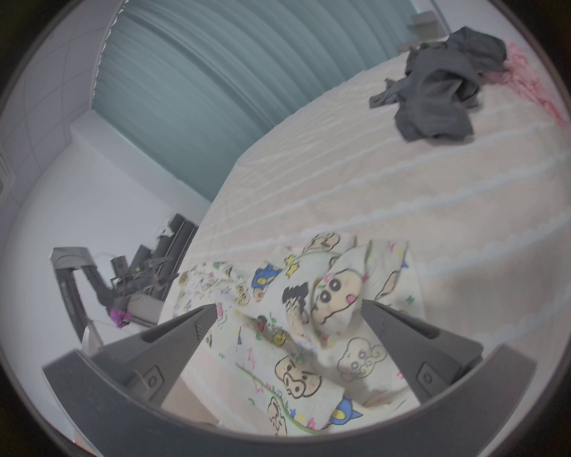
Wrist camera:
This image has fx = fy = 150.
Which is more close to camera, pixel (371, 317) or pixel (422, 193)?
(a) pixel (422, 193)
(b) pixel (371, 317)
b
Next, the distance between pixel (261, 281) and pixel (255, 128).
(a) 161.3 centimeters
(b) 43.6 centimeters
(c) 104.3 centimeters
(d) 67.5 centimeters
a
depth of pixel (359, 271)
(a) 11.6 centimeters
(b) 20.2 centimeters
a
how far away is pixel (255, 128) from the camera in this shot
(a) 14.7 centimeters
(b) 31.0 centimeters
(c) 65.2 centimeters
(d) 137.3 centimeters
d
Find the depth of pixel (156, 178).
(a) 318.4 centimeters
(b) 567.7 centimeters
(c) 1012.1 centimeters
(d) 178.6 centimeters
d
